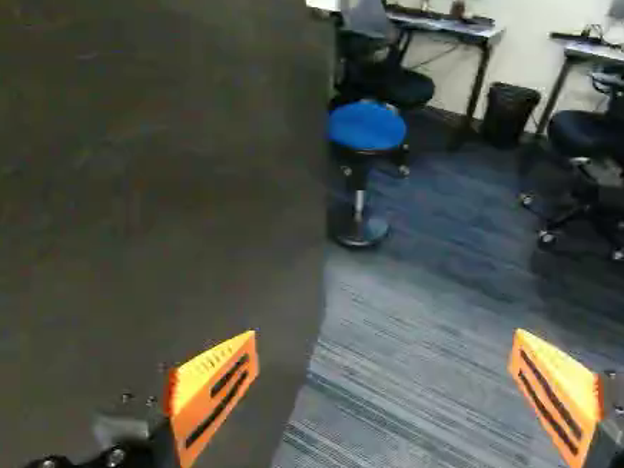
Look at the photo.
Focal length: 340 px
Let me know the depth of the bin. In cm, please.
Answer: About 236.0 centimetres.
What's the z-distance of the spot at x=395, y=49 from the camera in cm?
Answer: About 213.1 centimetres.
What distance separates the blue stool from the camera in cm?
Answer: About 132.5 centimetres.
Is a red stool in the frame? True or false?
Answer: False.
